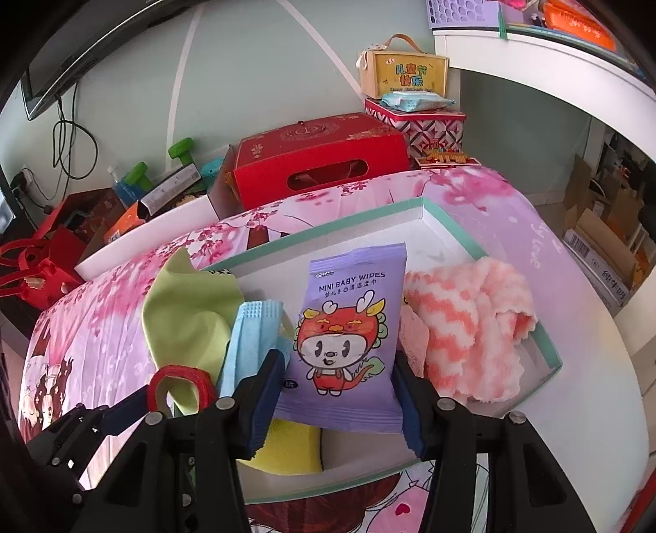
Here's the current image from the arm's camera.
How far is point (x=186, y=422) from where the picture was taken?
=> roughly 6.9 cm
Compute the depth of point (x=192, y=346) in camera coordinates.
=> roughly 17.9 cm
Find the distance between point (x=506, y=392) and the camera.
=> roughly 9.6 cm
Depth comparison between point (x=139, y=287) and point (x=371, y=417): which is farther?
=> point (x=139, y=287)
